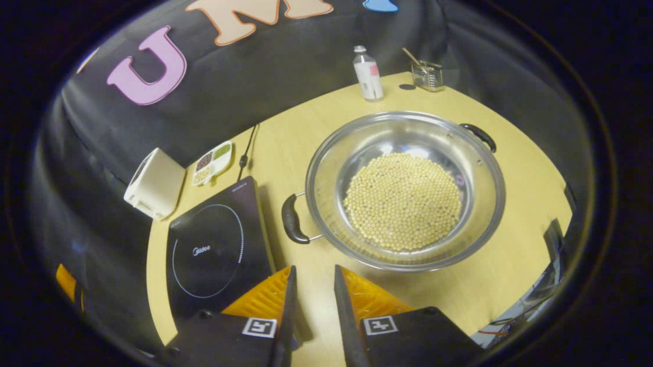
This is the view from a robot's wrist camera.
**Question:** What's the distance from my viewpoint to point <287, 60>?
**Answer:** 44.8 centimetres

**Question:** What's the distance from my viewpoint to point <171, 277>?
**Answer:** 23.4 centimetres

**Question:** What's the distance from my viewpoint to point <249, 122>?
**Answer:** 58.9 centimetres

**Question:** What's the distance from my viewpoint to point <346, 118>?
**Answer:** 46.3 centimetres

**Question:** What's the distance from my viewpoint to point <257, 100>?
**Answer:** 52.8 centimetres

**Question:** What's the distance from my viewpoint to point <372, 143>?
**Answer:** 32.7 centimetres

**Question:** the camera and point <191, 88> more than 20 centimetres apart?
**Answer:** yes

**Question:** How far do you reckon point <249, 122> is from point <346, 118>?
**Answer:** 34.4 centimetres

